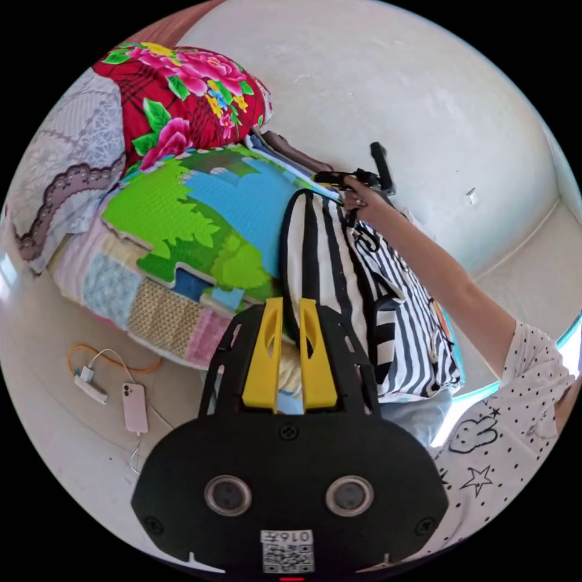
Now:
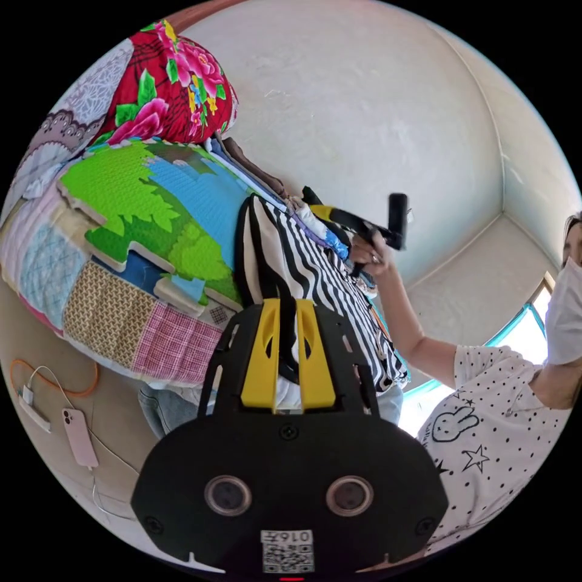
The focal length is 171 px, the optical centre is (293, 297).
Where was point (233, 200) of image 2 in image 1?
[278, 198]
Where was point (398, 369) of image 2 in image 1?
[450, 373]
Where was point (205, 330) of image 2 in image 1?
hidden
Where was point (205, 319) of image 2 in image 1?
hidden
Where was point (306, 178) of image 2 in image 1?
[358, 159]
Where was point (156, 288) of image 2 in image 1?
[201, 300]
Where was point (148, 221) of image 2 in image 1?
[190, 240]
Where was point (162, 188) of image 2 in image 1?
[201, 204]
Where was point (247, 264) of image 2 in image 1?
[289, 265]
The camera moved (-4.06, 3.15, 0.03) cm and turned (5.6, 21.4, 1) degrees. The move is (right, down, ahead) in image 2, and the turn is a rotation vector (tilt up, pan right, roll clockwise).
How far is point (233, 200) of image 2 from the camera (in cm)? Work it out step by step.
Same point in image 1: (278, 198)
Lens distortion: too large to triangulate
Depth ≈ 39.1 cm
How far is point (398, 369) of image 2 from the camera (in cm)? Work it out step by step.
Same point in image 1: (450, 373)
Lens distortion: too large to triangulate
Depth ≈ 69.7 cm
